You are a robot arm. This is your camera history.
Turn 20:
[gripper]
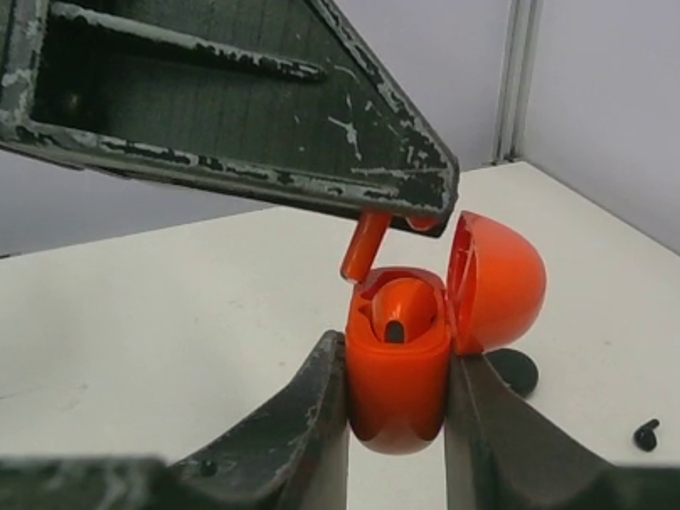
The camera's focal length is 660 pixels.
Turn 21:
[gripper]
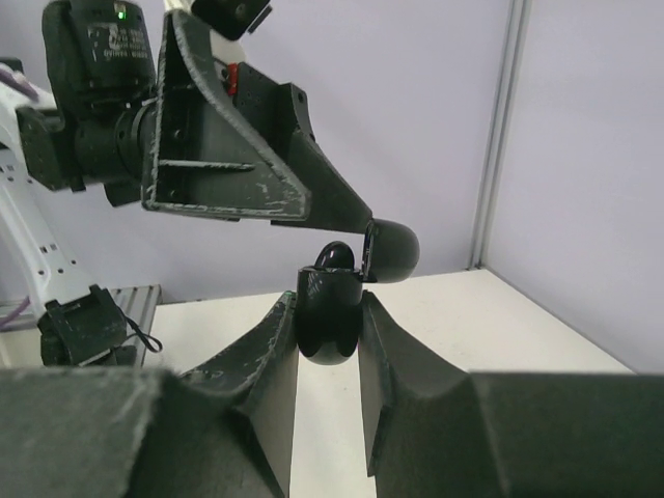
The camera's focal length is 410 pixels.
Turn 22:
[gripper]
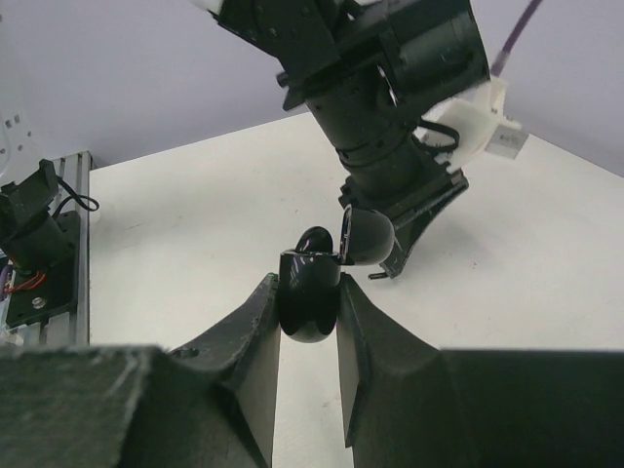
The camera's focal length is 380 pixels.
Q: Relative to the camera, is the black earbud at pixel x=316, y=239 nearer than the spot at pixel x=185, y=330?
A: Yes.
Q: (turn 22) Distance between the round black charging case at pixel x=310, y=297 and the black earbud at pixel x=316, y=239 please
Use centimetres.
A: 1.9
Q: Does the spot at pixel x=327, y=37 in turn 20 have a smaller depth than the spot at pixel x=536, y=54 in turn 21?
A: Yes.
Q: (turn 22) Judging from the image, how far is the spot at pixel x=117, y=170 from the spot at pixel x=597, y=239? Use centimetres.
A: 71.0
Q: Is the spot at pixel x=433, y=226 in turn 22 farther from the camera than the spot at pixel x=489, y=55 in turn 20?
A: No.
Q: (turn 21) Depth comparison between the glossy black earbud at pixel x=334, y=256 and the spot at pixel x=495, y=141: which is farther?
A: spot at pixel x=495, y=141
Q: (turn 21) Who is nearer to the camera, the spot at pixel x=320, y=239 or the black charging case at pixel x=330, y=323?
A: black charging case at pixel x=330, y=323
